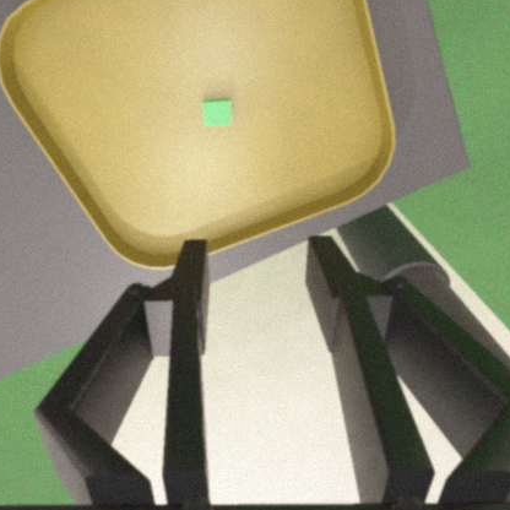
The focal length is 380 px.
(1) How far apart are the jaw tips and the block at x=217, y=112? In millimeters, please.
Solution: 246 millimeters
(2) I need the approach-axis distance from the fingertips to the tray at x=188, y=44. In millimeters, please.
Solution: 253 millimeters
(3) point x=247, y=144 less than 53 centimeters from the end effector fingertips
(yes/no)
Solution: yes
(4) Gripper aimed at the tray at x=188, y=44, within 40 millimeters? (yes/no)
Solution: no
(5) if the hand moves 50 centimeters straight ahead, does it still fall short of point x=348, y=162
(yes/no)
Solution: no
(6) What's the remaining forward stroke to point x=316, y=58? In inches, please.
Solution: 10.0 inches
